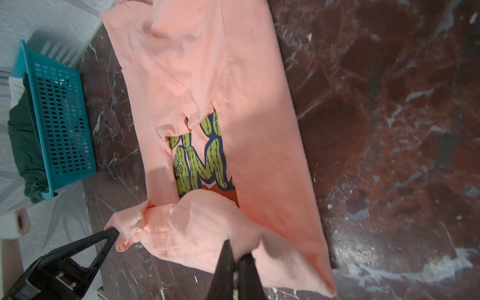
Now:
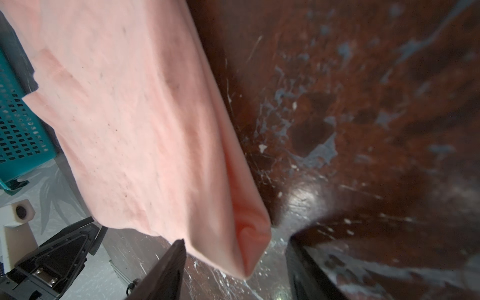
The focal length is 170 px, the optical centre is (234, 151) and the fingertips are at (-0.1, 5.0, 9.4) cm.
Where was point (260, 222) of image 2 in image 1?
[325, 255]
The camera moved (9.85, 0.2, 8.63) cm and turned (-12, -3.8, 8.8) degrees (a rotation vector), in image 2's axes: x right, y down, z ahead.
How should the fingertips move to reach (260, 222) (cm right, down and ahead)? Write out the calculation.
In image 1: (325, 255)
Lens distortion: small
Without the rotation = (325, 255) rotated by (12, 3.8, -8.8) degrees = (343, 200)
Disparity in x = 343 - 260 = 83 px
Pixels from centre = 343 - 234 = 109 px
Depth = (focal length · move right - pixels from centre · move ahead) / disparity = (170 · 9.85 - 109 · 8.63) / 83 = (1674.5 - 940.67) / 83 = 733.83 / 83 = 8.8 cm
Right of the camera ≈ 1.4 cm
Down from the camera ≈ 3.5 cm
From the fingertips = (right, down, depth) - fingertips = (1.4, 3.5, 8.8) - (-0.1, 5.0, 9.4) = (1.5, -1.5, -0.6) cm
Is that point where the fingertips would close? maybe
